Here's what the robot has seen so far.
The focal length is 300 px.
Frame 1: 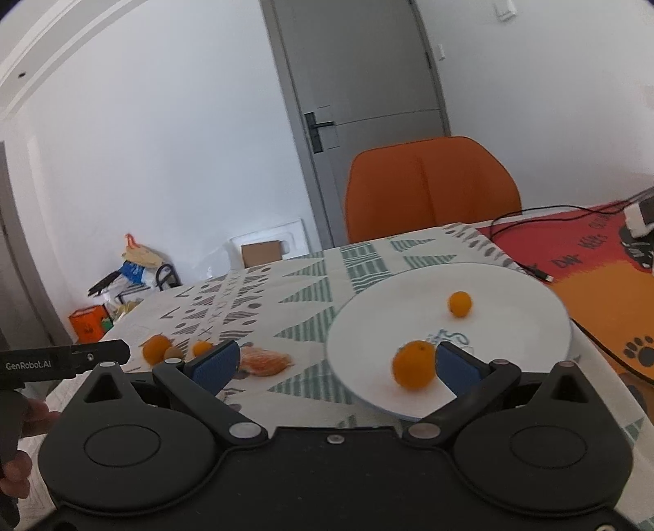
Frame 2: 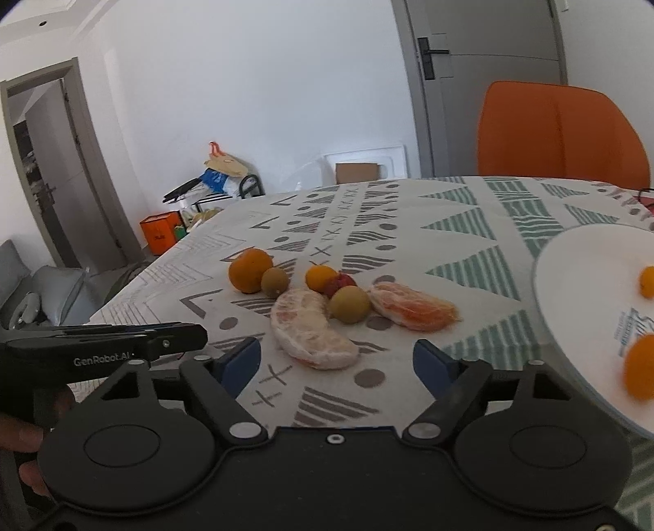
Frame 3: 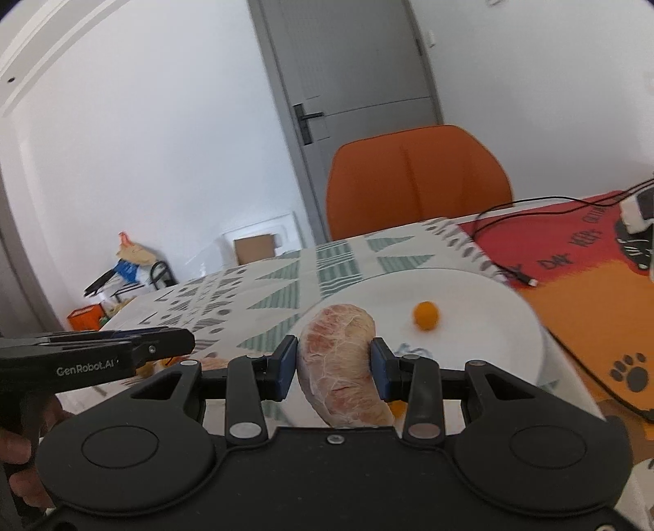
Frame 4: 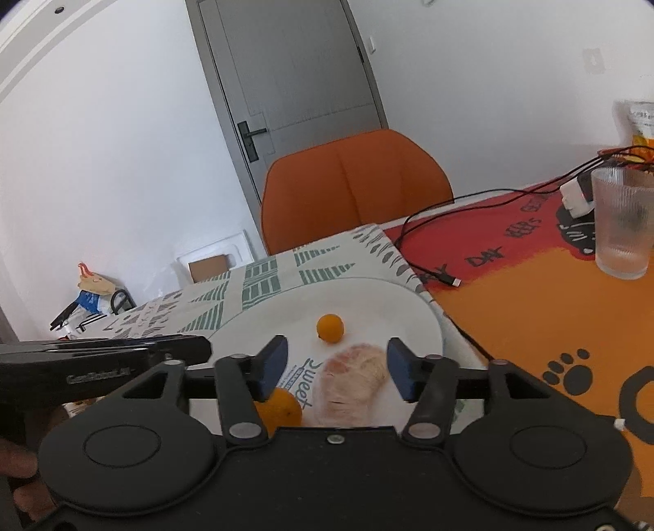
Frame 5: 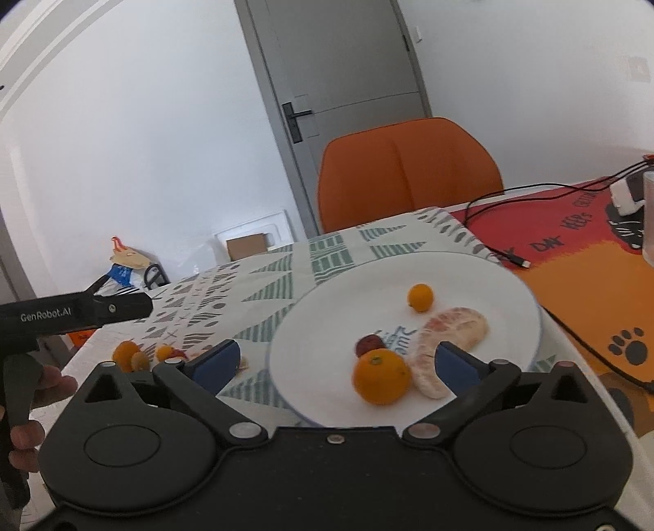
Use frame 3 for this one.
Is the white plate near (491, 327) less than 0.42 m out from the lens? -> Yes.
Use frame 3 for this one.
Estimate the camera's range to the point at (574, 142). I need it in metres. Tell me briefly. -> About 0.59 m.
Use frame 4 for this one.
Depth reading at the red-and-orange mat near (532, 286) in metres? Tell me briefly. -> The red-and-orange mat near (532, 286) sits about 0.26 m away.
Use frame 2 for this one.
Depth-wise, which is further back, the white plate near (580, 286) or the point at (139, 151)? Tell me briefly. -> The point at (139, 151).
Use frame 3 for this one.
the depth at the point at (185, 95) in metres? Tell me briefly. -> About 1.40 m from the camera.
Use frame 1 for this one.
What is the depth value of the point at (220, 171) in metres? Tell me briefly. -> About 1.63 m.
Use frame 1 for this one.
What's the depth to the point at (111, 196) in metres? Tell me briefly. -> Approximately 1.63 m.
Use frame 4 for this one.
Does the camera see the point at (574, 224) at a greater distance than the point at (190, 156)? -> No.
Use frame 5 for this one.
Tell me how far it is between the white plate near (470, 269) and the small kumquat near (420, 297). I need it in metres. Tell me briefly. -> I get 0.05 m.
